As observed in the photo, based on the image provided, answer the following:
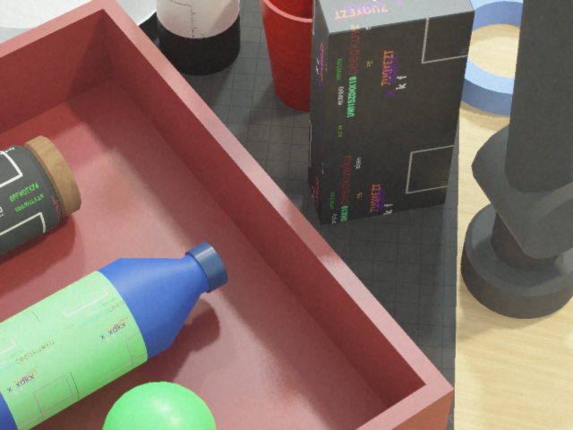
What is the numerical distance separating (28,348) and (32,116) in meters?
0.237

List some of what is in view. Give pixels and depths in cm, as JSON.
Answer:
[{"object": "jar", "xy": [34, 191], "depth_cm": 90.7}]

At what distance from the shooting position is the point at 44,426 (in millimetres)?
867

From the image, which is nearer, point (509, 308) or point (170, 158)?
point (509, 308)

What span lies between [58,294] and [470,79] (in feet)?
1.112

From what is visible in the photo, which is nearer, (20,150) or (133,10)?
(20,150)

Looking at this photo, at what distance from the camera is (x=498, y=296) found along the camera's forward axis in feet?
2.959

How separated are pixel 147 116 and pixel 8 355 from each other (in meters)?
0.246

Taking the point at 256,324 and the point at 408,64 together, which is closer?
the point at 408,64

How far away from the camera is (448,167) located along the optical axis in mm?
936

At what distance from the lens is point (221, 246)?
3.103 feet

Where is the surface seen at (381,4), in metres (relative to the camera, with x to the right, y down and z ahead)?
(0.055, -0.122, 0.822)

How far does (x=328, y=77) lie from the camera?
0.838 meters

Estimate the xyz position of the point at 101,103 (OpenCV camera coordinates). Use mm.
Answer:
(-133, -80, 1019)

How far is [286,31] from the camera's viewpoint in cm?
94.5

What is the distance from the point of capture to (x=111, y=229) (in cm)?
95.4

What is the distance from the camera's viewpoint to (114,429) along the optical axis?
80.4 centimetres

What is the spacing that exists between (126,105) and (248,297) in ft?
0.612
